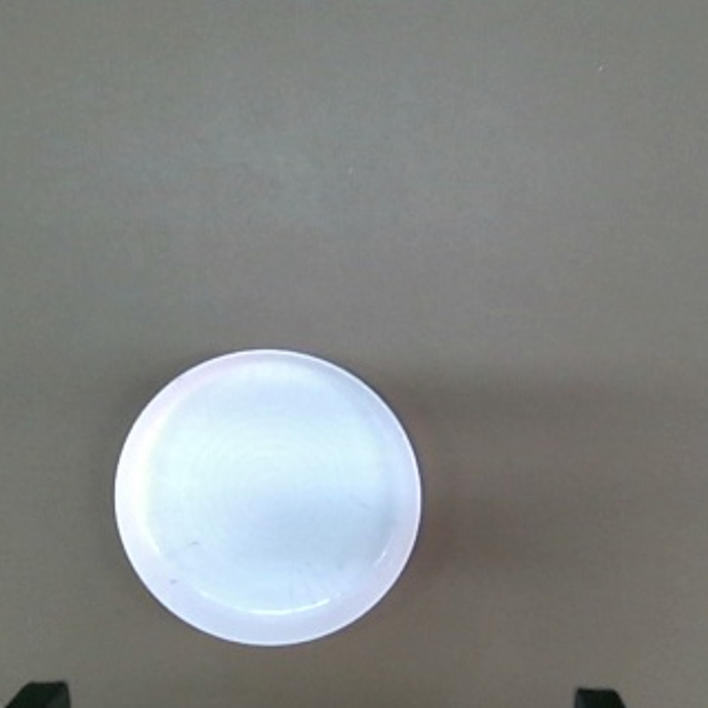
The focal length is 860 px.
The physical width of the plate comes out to 18 centimetres.
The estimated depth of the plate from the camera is 53 centimetres.
